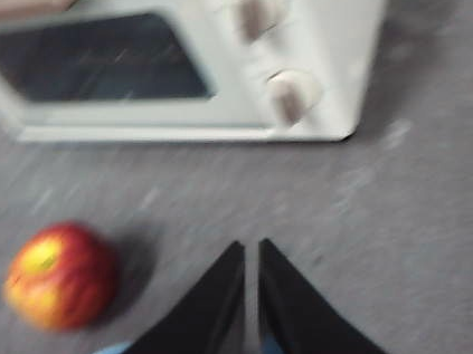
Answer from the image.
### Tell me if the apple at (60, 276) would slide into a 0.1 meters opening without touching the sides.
yes

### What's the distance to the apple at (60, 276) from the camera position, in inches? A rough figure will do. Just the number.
13

